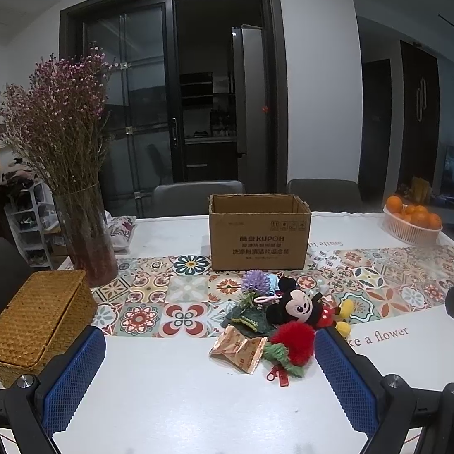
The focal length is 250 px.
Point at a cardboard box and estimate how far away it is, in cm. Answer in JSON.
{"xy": [254, 230], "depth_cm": 56.3}
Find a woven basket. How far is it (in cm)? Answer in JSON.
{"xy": [52, 305], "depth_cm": 39.2}
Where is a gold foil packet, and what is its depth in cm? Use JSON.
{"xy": [243, 352], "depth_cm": 38.1}
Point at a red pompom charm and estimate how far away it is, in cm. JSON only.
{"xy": [296, 335], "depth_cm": 35.8}
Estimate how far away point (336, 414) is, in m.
0.29
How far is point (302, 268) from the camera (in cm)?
61.2
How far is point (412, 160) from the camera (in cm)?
218.0
